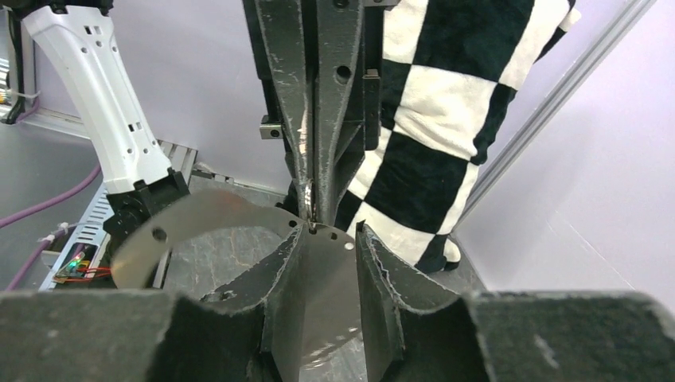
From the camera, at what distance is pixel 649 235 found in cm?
59.6

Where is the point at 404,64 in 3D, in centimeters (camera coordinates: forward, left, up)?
(52.5, -10.6, 19.6)

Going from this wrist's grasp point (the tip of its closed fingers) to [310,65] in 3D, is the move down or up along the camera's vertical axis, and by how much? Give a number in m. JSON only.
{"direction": "up", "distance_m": 0.080}

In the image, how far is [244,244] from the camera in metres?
0.603

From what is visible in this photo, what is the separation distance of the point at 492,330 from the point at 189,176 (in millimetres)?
715

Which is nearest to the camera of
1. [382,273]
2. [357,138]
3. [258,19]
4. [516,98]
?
[382,273]

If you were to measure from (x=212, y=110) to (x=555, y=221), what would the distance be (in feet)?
2.525

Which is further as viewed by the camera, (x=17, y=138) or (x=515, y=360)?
(x=17, y=138)

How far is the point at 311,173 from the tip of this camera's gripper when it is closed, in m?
0.033

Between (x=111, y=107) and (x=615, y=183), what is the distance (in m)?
0.843

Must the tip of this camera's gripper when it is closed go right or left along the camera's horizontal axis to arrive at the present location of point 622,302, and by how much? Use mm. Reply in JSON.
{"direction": "right", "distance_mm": 30}

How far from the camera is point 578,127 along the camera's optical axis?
2.469 feet

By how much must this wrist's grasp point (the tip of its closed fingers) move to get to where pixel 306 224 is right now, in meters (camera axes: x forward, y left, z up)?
(0.010, 0.012, 0.002)

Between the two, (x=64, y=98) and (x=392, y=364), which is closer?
(x=392, y=364)

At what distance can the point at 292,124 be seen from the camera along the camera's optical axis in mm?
168

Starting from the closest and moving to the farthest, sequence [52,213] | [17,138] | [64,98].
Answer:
[52,213]
[17,138]
[64,98]

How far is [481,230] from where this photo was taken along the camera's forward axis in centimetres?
92.3

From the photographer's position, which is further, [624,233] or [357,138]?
[624,233]

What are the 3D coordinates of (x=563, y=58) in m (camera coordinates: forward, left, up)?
(0.766, -0.513, 0.301)

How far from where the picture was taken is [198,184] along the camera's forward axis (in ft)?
2.233

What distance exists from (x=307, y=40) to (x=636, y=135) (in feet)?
2.492

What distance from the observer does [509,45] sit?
1.702 feet

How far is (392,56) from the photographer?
20.78 inches

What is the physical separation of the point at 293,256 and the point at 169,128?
2.330ft

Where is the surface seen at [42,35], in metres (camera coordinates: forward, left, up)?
(0.338, 0.290, 0.155)

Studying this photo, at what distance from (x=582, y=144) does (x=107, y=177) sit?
86.8cm

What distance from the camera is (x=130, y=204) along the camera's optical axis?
394mm
